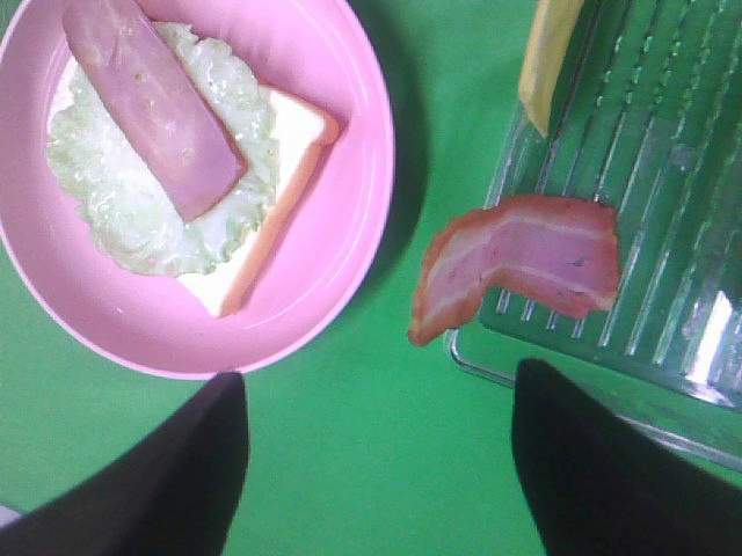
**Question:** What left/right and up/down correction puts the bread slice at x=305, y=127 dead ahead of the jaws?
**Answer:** Left 2.6 cm, up 3.5 cm

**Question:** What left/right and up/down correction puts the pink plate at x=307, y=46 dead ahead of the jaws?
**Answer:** Left 2.5 cm, up 6.7 cm

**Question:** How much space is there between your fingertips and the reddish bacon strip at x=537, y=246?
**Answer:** 14.8 cm

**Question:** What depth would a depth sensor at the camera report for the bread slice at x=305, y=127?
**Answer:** 25.3 cm

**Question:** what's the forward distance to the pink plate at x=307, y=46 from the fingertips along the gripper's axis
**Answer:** 18.2 cm

